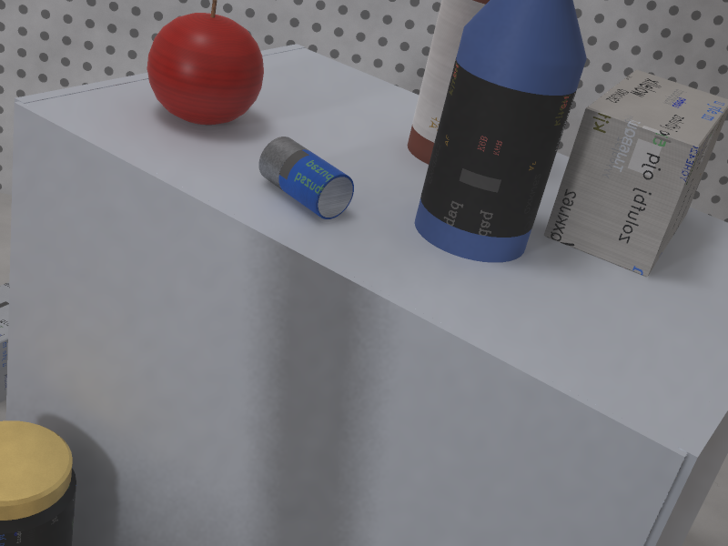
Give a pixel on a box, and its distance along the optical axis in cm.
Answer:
(635, 169), 50.2 cm

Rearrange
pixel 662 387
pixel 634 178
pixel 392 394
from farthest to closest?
1. pixel 634 178
2. pixel 392 394
3. pixel 662 387

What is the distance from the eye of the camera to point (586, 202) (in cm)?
52.1

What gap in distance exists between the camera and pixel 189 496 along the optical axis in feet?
1.883

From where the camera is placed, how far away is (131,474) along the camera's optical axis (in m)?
0.601

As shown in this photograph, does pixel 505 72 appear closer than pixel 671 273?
Yes

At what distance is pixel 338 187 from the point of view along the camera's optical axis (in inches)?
19.50

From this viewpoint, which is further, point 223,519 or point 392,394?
point 223,519

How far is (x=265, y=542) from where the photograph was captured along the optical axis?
547mm

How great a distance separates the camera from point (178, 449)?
566 mm

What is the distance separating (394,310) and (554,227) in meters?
0.137

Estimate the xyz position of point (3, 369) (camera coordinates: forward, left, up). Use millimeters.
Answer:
(795, 299, -80)

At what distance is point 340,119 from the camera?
637mm

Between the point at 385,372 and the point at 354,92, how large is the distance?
0.295 metres

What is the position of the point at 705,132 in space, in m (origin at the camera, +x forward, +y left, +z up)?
(0.506, -0.181, 0.074)

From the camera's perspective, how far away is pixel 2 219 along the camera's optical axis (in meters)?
1.073

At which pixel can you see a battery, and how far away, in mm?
(307, 177), 495 mm

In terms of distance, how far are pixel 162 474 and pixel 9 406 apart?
14.5 cm

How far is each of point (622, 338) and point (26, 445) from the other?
0.358m
